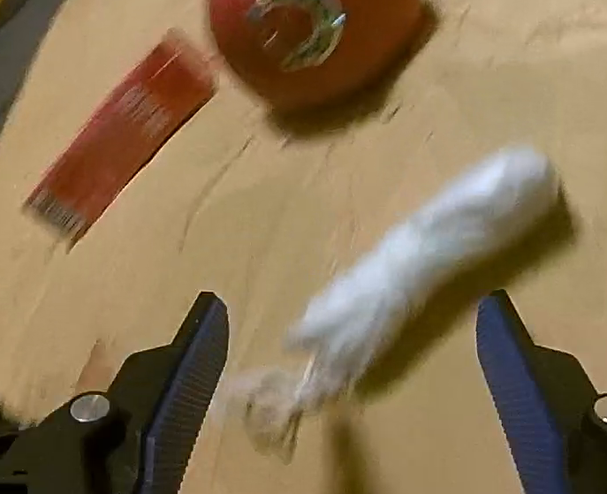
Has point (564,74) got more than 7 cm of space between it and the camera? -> yep
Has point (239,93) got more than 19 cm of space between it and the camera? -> yep
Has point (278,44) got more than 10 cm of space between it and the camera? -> yep
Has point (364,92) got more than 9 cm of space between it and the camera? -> yep
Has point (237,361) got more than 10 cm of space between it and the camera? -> yep
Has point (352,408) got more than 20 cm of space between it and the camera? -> nope
